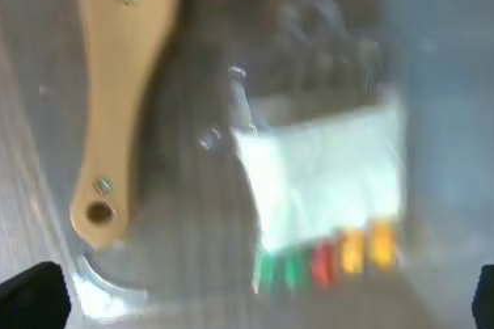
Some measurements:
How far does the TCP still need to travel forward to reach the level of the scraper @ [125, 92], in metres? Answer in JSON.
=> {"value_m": 0.084}
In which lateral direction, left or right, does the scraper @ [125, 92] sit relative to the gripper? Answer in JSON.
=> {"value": "left"}
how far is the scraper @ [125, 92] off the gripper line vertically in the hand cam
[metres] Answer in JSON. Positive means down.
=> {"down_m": -0.016}
